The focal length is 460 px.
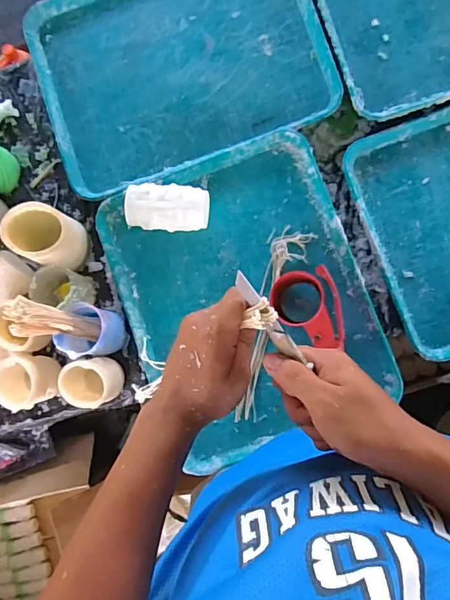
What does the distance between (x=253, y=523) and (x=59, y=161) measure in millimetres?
642

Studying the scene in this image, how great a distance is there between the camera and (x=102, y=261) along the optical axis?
72.8 centimetres

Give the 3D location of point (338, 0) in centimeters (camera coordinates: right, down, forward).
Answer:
(17.3, -45.6, 71.6)

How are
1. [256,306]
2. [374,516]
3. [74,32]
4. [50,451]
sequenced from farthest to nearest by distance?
[50,451], [74,32], [256,306], [374,516]

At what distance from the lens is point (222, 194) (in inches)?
28.20

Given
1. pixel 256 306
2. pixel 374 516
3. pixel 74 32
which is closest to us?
pixel 374 516

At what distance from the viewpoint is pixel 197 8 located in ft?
2.443

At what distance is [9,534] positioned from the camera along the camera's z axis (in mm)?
1325

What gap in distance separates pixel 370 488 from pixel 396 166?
505 millimetres

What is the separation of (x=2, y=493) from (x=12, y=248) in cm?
83.1

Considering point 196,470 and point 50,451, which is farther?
point 50,451

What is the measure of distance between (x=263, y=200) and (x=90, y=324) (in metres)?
0.317

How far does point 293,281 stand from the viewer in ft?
2.202

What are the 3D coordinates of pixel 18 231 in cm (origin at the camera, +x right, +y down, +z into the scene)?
(-29.1, -9.6, 65.0)

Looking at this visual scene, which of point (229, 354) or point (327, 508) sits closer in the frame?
point (327, 508)

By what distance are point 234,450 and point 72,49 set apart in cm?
69.2

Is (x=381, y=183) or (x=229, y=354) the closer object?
(x=229, y=354)

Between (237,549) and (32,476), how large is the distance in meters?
1.047

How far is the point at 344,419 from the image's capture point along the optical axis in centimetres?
33.6

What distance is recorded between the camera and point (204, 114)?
2.390ft

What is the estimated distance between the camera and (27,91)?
2.529 ft

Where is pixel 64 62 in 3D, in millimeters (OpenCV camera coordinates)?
(-263, -388, 761)

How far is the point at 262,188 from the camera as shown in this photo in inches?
27.91
